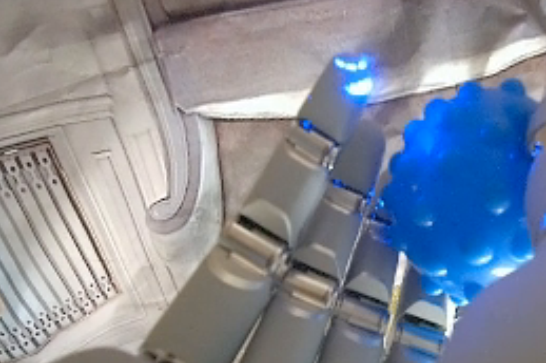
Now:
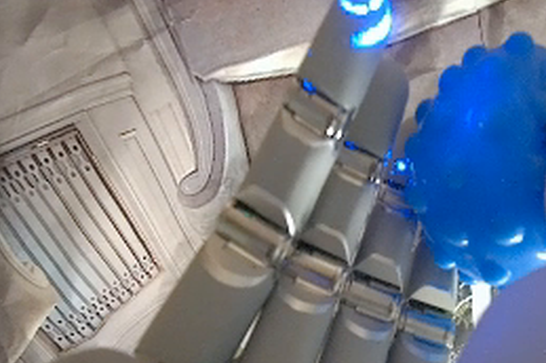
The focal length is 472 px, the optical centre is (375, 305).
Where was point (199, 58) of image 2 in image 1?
[183, 91]
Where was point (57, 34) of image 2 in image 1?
[43, 50]
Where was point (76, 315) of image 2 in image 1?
[21, 329]
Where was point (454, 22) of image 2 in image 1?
[433, 91]
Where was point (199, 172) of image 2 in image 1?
[170, 199]
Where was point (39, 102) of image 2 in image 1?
[13, 111]
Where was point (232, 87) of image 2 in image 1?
[214, 123]
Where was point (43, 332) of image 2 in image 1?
out of view
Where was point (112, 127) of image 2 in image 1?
[86, 145]
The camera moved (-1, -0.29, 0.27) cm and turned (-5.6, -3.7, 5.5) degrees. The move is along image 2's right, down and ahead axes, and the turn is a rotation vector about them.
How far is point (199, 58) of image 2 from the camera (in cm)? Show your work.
Same point in image 1: (183, 91)
Lens distortion: small, but non-square pixels can throw off triangulation
Depth ≈ 46.0 cm
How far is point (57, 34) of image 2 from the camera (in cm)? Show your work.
Same point in image 1: (43, 50)
Lens distortion: small, but non-square pixels can throw off triangulation
Depth ≈ 40.9 cm
